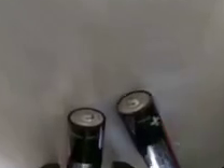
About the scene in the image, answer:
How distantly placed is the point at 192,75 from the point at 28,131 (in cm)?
5.0

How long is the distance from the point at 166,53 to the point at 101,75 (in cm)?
1.9

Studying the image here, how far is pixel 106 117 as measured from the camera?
10.5 cm

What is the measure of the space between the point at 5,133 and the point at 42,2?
0.131 ft

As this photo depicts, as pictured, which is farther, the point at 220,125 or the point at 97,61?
the point at 220,125

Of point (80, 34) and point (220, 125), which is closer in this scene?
point (80, 34)

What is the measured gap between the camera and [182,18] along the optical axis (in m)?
0.097

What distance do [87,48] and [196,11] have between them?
0.029 metres

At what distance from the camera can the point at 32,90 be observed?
3.75 inches

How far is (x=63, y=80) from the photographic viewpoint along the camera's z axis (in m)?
0.096

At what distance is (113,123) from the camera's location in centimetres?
10.7

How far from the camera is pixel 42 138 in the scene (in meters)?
0.103

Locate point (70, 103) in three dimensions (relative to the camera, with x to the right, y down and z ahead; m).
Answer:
(-0.012, 0.006, 0.100)

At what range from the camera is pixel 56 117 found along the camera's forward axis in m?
0.101

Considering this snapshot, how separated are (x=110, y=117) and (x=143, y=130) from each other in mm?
11

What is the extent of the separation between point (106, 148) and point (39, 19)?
0.151ft

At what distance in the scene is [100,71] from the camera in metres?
0.098

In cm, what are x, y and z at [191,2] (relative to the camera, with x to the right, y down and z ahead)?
(1.9, -2.0, 9.5)

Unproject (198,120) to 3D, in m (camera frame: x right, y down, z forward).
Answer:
(0.026, 0.012, 0.114)

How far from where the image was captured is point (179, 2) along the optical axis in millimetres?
94
